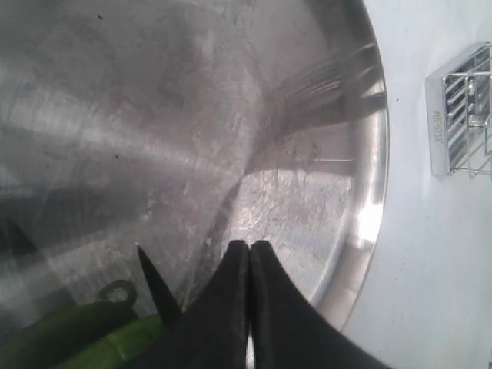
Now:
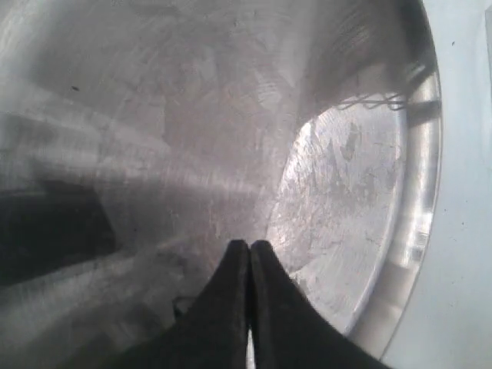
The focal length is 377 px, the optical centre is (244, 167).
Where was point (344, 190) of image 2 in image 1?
[300, 199]
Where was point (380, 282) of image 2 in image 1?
[320, 299]
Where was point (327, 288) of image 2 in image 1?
hidden
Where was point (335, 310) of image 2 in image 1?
hidden
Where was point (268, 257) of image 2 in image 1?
on the gripper
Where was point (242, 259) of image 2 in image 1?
on the gripper
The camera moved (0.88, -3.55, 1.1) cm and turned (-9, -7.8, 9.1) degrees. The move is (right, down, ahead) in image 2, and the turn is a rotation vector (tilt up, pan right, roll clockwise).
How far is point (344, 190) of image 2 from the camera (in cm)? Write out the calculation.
Match in image 1: (300, 199)
Lens distortion: small
With the camera's turn undone = (300, 199) rotated by (9, 7.8, -9.1) degrees = (354, 126)
Parallax in y = 126 - 190 = -64 px
Pixels from centre = 126 - 167 = -41 px
Depth = (focal length * move down - pixels from centre * move ahead) / parallax = (377 * (-3.55) - (-41) * 1.1) / (-64) = (-1338.35 - (-45.1)) / (-64) = -1293.25 / (-64) = 20.2 cm
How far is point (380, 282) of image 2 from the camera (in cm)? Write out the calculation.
Match in image 1: (320, 299)
Lens distortion: small
With the camera's turn undone = (320, 299) rotated by (9, 7.8, -9.1) degrees = (387, 222)
Parallax in y = 222 - 282 = -60 px
Pixels from centre = 222 - 167 = 55 px
Depth = (focal length * move down - pixels from centre * move ahead) / parallax = (377 * (-3.55) - 55 * 1.1) / (-60) = (-1338.35 - 60.5) / (-60) = -1398.85 / (-60) = 23.3 cm
